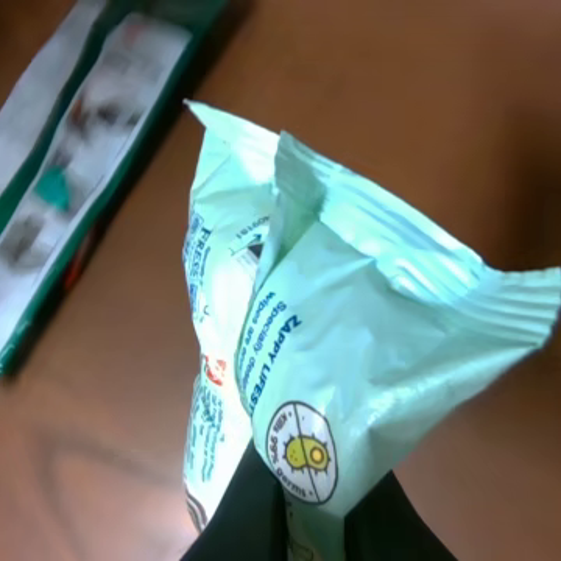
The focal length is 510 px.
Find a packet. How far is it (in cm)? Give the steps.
Pixel: (390, 326)
Opposite edges: (286, 496), (424, 217)
Size in the image = sqrt((424 - 286)^2 + (496 - 217)^2) = 311 px
Actual size ≈ 4.8 cm
Distance = focal length * actual size / size in the image = 510 * 4.8 / 311 = 7.9 cm
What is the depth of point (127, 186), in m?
0.334
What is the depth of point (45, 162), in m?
0.331
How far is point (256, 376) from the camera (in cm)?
8.0
